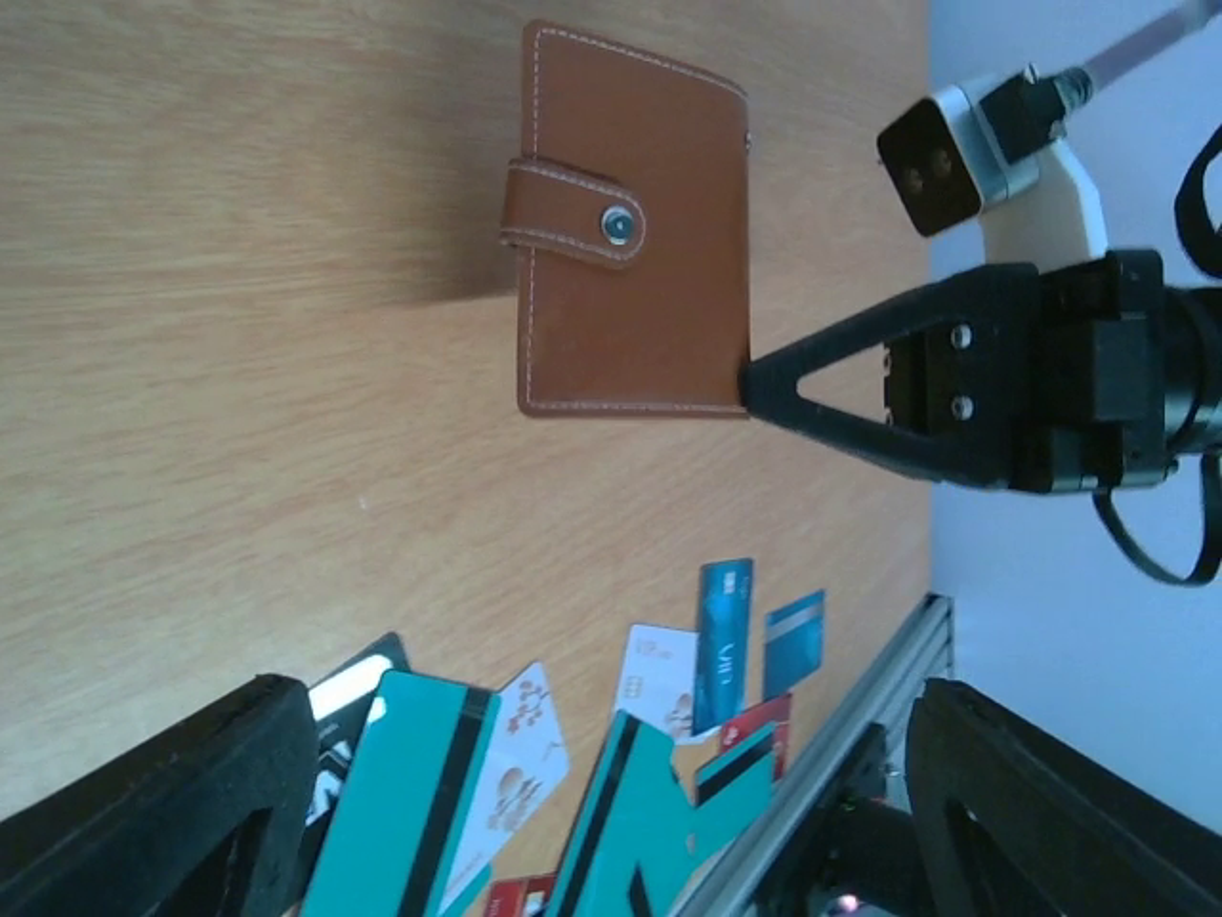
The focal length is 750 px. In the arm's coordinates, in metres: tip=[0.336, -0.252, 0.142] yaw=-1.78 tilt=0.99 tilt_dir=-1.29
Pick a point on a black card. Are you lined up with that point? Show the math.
Black card: pixel (340, 698)
Where the gripper would land if it went straight down: (168, 576)
Gap right in the image ~ 0.045 m
Gap up in the image ~ -0.043 m
Image right, in the arm's axes = (cos(yaw), sin(yaw)) = (cos(-1.78), sin(-1.78)) = (-0.208, -0.978)
Image up, in the arm's axes = (-sin(yaw), cos(yaw)) = (0.978, -0.208)
Move = gap right * image right + gap up * image up = 0.045 * (-0.208, -0.978) + (-0.043) * (0.978, -0.208) = (-0.051, -0.035) m
Target = tip + move = (0.336, -0.252) + (-0.051, -0.035) = (0.285, -0.287) m
Length of the move = sqrt((-0.051)**2 + (-0.035)**2) = 0.062 m
Lined up (within 0.02 m)? 0.062 >= 0.02, so no
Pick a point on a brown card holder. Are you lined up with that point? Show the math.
Brown card holder: pixel (625, 195)
Where the gripper would land if it went straight down: (168, 576)
Gap right in the image ~ 0.089 m
Gap up in the image ~ 0.098 m
Image right, in the arm's axes = (cos(yaw), sin(yaw)) = (cos(-1.78), sin(-1.78)) = (-0.208, -0.978)
Image up, in the arm's axes = (-sin(yaw), cos(yaw)) = (0.978, -0.208)
Move = gap right * image right + gap up * image up = 0.089 * (-0.208, -0.978) + 0.098 * (0.978, -0.208) = (0.077, -0.107) m
Target = tip + move = (0.336, -0.252) + (0.077, -0.107) = (0.413, -0.359) m
Length of the move = sqrt(0.077**2 + (-0.107)**2) = 0.132 m
Lined up (within 0.02 m)? 0.132 >= 0.02, so no
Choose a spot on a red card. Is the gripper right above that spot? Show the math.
Red card: pixel (774, 711)
Where the gripper would land if it went straight down: (168, 576)
Gap right in the image ~ 0.329 m
Gap up in the image ~ -0.135 m
Image right, in the arm's axes = (cos(yaw), sin(yaw)) = (cos(-1.78), sin(-1.78)) = (-0.208, -0.978)
Image up, in the arm's axes = (-sin(yaw), cos(yaw)) = (0.978, -0.208)
Move = gap right * image right + gap up * image up = 0.329 * (-0.208, -0.978) + (-0.135) * (0.978, -0.208) = (-0.200, -0.294) m
Target = tip + move = (0.336, -0.252) + (-0.200, -0.294) = (0.136, -0.546) m
Length of the move = sqrt((-0.200)**2 + (-0.294)**2) = 0.356 m
Lined up (within 0.02 m)? 0.356 >= 0.02, so no
